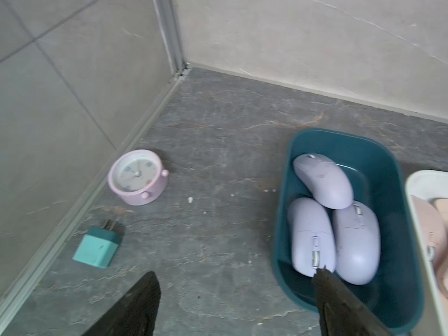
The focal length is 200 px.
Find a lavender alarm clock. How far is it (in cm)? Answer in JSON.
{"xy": [139, 174], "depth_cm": 34.1}
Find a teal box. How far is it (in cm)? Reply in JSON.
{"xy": [94, 253], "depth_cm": 27.9}
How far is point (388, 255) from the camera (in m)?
0.27
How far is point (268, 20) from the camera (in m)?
0.44
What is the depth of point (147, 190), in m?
0.32
